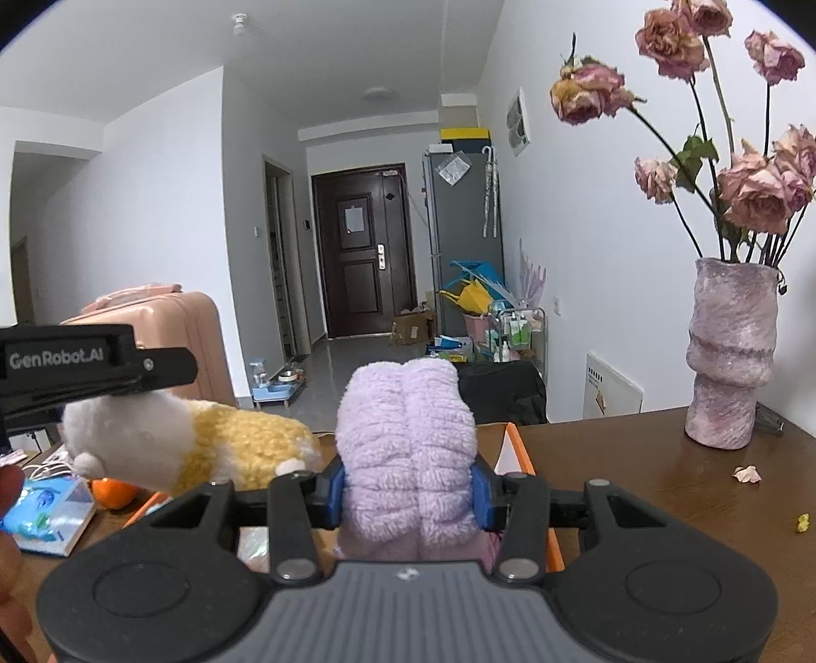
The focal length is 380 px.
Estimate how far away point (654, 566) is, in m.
0.049
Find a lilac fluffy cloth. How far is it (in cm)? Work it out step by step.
Pixel: (406, 429)
Endpoints: (345, 466), (472, 463)
Size in the image = √((472 - 345)² + (466 - 463)²) = 127 px
True size ≈ 4.1 cm
Depth = focal length · true size / size in the image = 380 · 4.1 / 127 = 12.3 cm
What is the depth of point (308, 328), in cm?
398.9
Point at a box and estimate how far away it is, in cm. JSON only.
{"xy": [412, 328], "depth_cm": 421.1}
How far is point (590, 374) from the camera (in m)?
1.324
